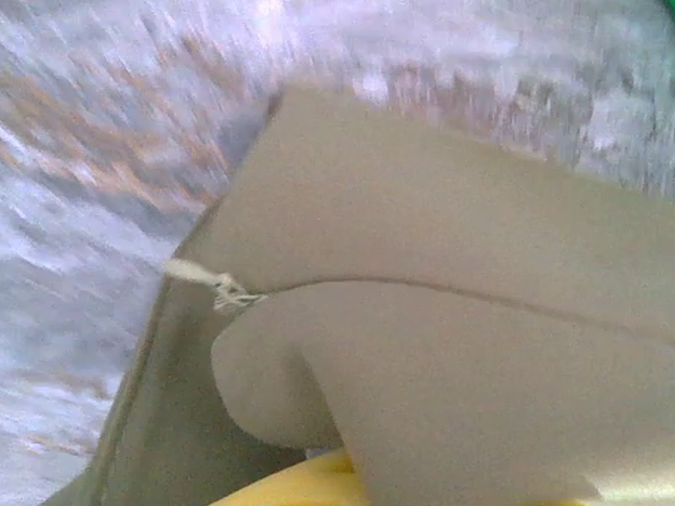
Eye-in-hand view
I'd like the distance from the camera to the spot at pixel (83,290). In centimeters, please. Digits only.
20.8
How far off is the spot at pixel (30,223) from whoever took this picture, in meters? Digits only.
0.206
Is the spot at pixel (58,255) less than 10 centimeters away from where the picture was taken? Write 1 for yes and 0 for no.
0
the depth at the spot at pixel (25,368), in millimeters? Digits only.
199
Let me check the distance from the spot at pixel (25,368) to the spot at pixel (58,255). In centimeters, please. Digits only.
3.8
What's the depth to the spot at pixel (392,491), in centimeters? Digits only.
7.2
